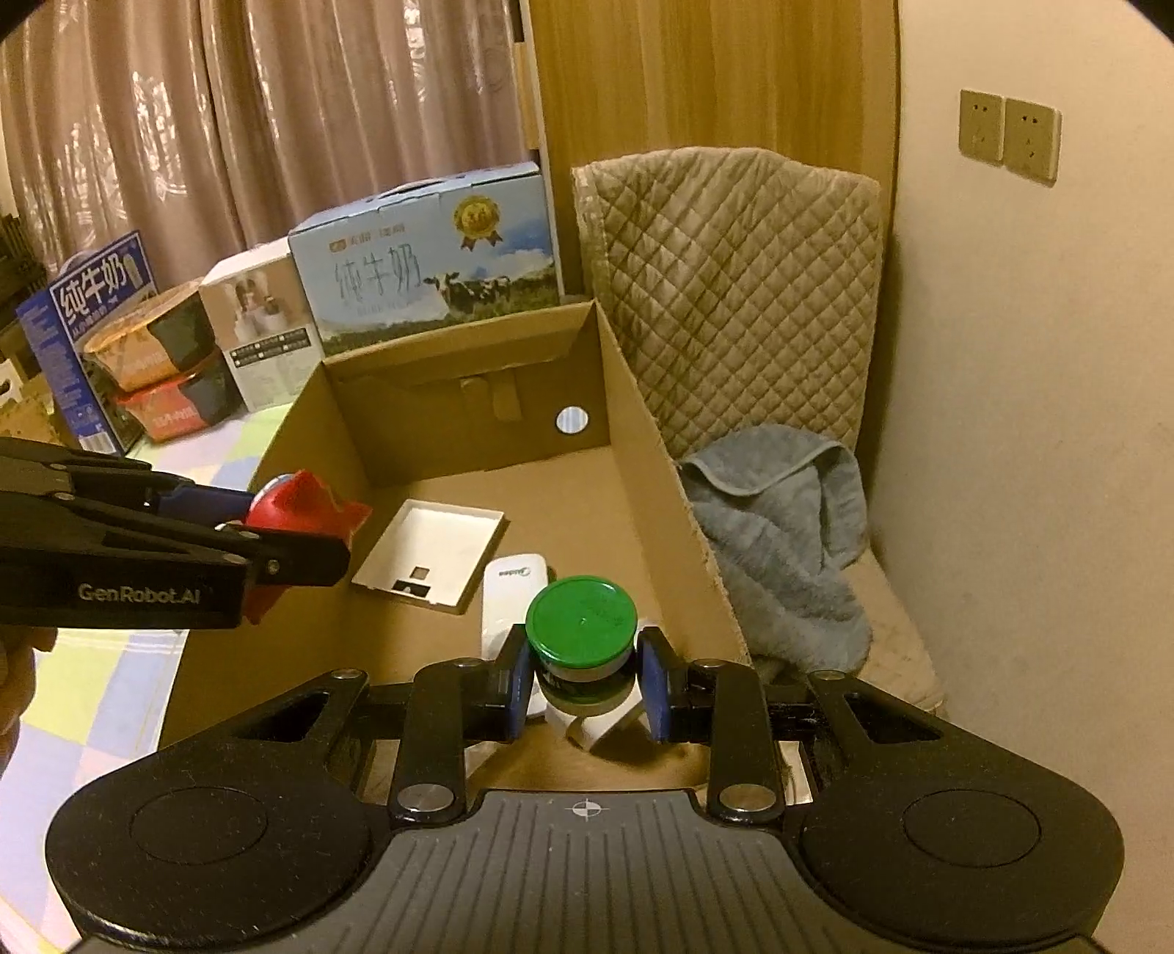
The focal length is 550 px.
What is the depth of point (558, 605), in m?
0.136
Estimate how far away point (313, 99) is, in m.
1.071
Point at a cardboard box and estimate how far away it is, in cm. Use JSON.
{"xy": [446, 415], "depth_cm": 41.2}
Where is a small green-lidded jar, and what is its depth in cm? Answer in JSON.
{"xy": [580, 624], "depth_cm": 13.1}
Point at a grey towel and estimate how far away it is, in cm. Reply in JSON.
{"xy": [776, 494], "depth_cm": 70.7}
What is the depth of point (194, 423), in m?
0.570
